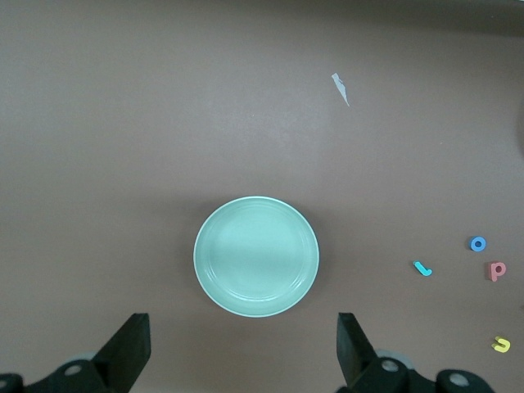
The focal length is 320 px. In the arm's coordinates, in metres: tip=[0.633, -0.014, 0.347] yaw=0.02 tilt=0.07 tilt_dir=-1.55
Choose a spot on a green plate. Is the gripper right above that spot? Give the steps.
Green plate: pixel (255, 255)
Going straight down, the gripper lands at: (258, 204)
Offset right in the picture ≈ -0.007 m
Offset up in the picture ≈ -0.086 m
Picture right, in the arm's axes = (cos(yaw), sin(yaw)) = (cos(0.02), sin(0.02)) = (1.000, 0.020)
Picture up, in the arm's axes = (-sin(yaw), cos(yaw)) = (-0.020, 1.000)
Move = offset right × picture right + offset up × picture up = -0.007 × (1.000, 0.020) + (-0.086) × (-0.020, 1.000) = (-0.005, -0.086) m
Target = tip + move = (0.633, -0.014) + (-0.005, -0.086) = (0.628, -0.100) m
Distance to move = √((-0.005)² + (-0.086)²) = 0.086 m
Lined up (within 0.02 m)? 0.086 ≥ 0.02, so no
